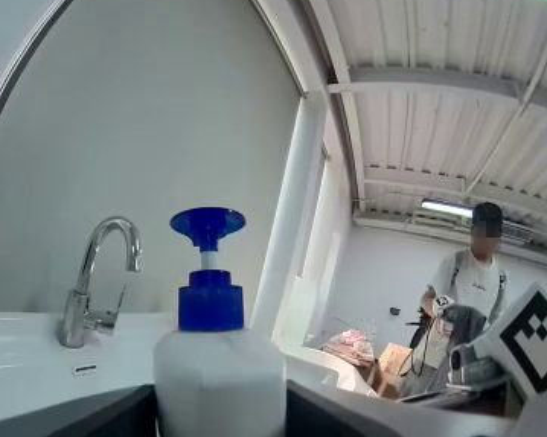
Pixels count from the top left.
The surface at 145,277 and the surface at 3,293: which of them is farther from the lens?
Answer: surface at 145,277
What depth does the camera see the surface at 384,210 at (cm)?
Answer: 444.2
The surface at 78,236 or the surface at 264,98: which one is farther away from the camera?
Answer: surface at 264,98
